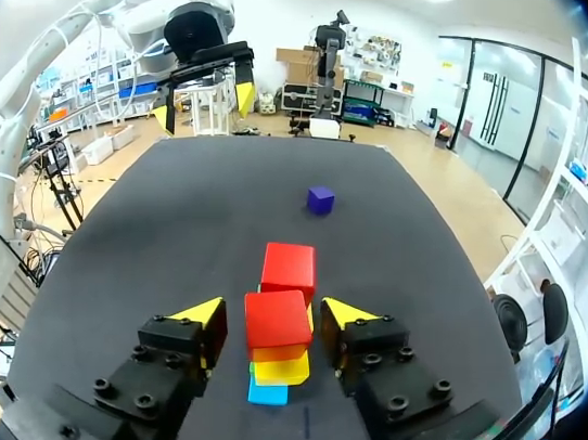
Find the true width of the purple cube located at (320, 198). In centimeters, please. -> Somewhere near 4.2 centimeters.
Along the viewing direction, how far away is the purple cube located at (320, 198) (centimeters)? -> Maybe 33.9 centimeters.
